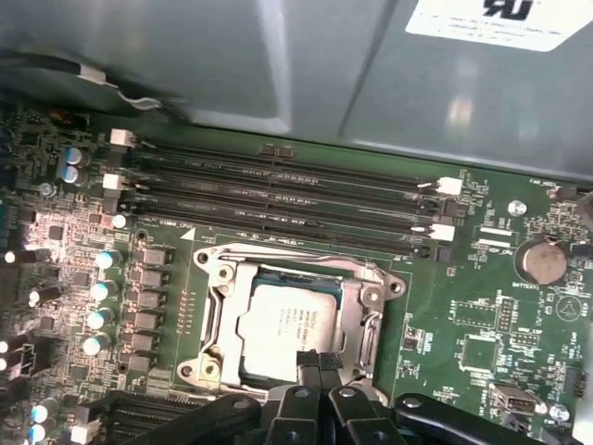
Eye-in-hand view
Am I right that the case wall located at <278, 65> is closer to the camera than the metal-framed socket located at <215, 306>, or not?
Answer:
Yes
Am I right that the spot at <428, 189> is closer to the camera than the spot at <426, 108>, or not?
Answer:
No
Quick sanity check: the spot at <381, 163> more than 0.07 m out from the camera?
Answer:
Yes
Report the depth value at the spot at <283, 122>. Measure in m. A rough figure will do.
Answer:
0.17 m.
Checking: how far is the spot at <124, 171> from my camera right now? Measure in m. A rough figure will do.
Answer:
That's 0.17 m.
From where this photo was taken, how far away is the cpu located at <285, 320>? Measure in m. A rough figure will do.
Answer:
Close to 0.17 m.
